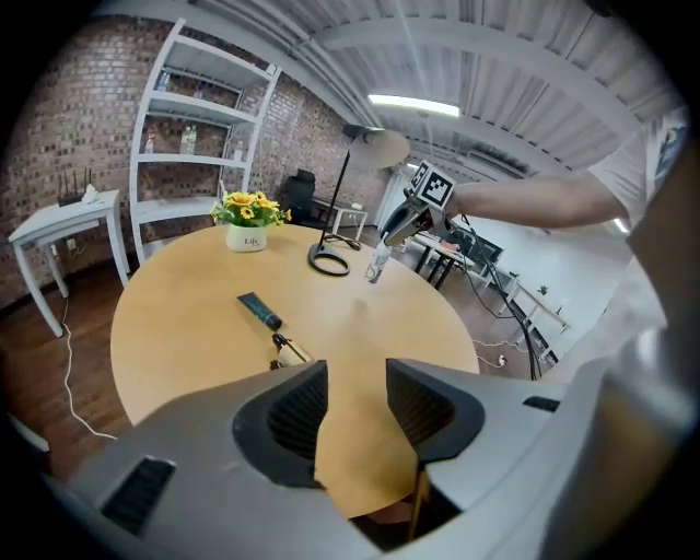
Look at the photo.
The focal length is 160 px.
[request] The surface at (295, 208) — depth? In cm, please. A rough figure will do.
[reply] 208 cm.
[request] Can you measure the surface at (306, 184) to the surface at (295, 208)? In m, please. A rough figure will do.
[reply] 0.46 m.
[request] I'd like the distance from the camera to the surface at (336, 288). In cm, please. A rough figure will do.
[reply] 45 cm.
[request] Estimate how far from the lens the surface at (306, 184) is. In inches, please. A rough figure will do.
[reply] 86 in.
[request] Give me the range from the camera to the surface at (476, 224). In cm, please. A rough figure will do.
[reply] 428 cm.
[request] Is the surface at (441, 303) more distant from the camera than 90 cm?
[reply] No.
